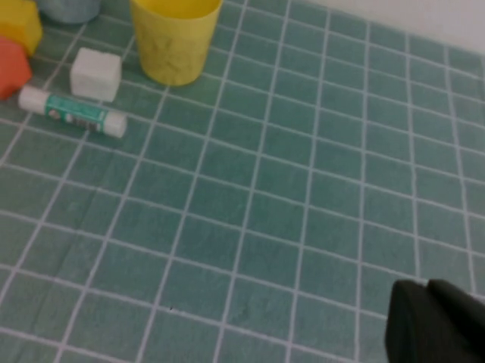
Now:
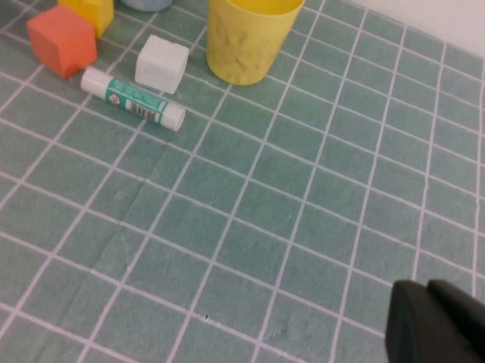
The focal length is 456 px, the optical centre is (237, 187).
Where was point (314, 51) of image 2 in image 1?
[244, 44]
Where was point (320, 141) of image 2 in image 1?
[261, 130]
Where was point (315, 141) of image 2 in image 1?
[256, 131]
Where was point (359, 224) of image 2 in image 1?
[306, 204]
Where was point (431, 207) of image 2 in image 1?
[370, 180]
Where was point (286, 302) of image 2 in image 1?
[244, 284]
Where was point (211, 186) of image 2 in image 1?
[161, 186]
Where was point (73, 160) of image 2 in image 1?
[21, 179]
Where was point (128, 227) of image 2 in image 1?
[85, 236]
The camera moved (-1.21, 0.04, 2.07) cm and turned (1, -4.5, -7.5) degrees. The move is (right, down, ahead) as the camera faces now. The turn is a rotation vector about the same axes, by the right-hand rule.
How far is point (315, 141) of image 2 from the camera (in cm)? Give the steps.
In image 1: (256, 131)
Lens distortion: small
Without the rotation = (256, 131) rotated by (-1, 4.5, 7.5) degrees = (299, 144)
Disparity in x = 299 − 315 = -16 px
Pixels from centre = 299 − 237 = 62 px
Depth = (focal length × move right − pixels from centre × move ahead) / disparity = (456 × (-1.21) − 62 × 2.07) / (-16) = (-551.76 − 128.34) / (-16) = -680.1 / (-16) = 42.5 cm
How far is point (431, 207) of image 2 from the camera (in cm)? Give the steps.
In image 1: (370, 180)
Lens distortion: small
Without the rotation = (370, 180) rotated by (-1, 4.5, 7.5) degrees = (409, 208)
Disparity in x = 409 − 431 = -22 px
Pixels from centre = 409 − 237 = 172 px
Depth = (focal length × move right − pixels from centre × move ahead) / disparity = (456 × (-1.21) − 172 × 2.07) / (-22) = (-551.76 − 356.04) / (-22) = -907.8 / (-22) = 41.3 cm
